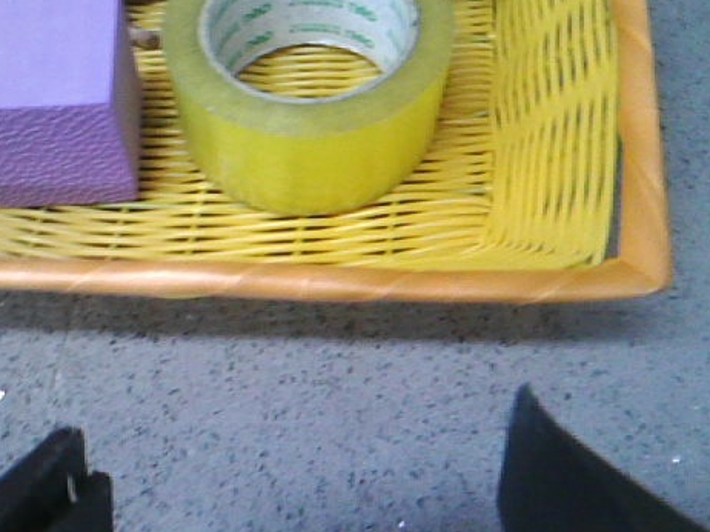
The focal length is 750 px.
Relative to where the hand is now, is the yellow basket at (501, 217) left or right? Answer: Right for the yellow basket at (501, 217).
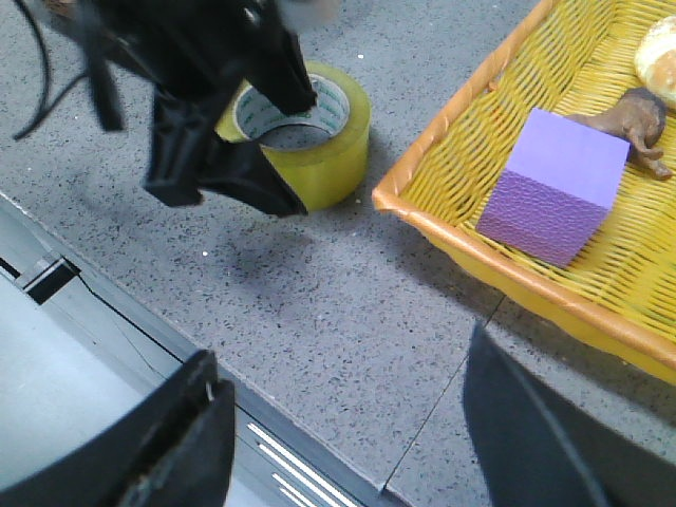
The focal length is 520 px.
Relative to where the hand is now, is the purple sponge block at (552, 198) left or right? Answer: Right for the purple sponge block at (552, 198).
